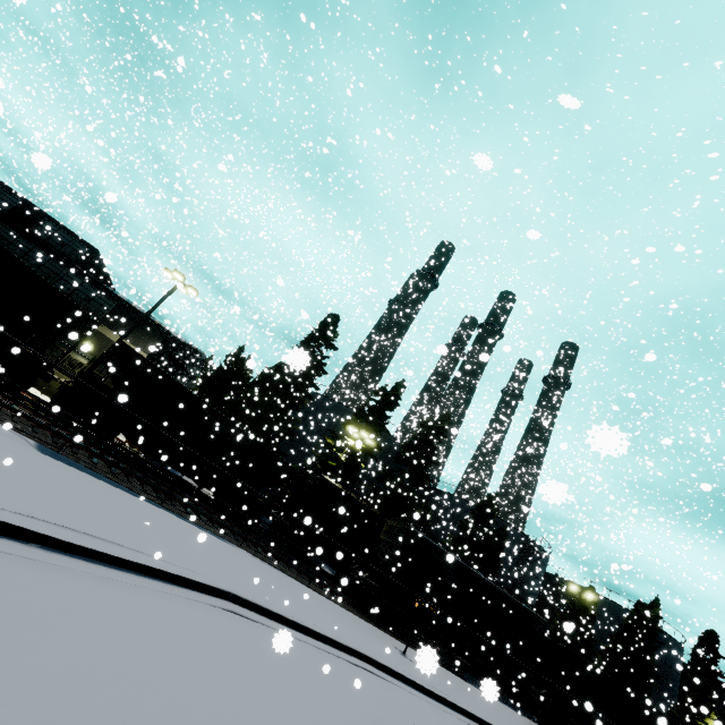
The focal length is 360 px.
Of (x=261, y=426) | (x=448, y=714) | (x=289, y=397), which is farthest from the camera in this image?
(x=289, y=397)

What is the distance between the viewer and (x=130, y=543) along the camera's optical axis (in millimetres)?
7766

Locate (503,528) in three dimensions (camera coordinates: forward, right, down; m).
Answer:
(36.47, 14.19, 16.70)

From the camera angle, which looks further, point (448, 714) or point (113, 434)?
point (113, 434)

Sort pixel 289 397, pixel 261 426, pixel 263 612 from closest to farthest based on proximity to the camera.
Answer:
1. pixel 263 612
2. pixel 261 426
3. pixel 289 397

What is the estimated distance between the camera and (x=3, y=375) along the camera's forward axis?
48.0ft

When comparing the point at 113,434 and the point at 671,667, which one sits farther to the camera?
the point at 671,667

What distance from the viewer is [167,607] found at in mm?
6730

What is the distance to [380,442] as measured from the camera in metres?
36.9

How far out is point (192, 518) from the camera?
11.4 m

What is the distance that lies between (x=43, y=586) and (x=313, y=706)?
5.05 meters

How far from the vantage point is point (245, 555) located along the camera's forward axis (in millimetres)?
14078

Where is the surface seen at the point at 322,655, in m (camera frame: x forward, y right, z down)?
(9.72, -1.08, 7.85)

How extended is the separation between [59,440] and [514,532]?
43.4m

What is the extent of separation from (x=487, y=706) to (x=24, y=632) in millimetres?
18880

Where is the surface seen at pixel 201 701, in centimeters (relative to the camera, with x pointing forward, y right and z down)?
(482, -215, 452)

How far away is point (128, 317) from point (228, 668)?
25.9 m

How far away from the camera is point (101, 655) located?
4.46 metres

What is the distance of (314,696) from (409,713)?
445 cm

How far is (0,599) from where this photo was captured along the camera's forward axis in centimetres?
430

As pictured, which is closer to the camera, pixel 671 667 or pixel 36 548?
pixel 36 548

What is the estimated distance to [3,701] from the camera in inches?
125

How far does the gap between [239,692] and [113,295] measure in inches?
1084
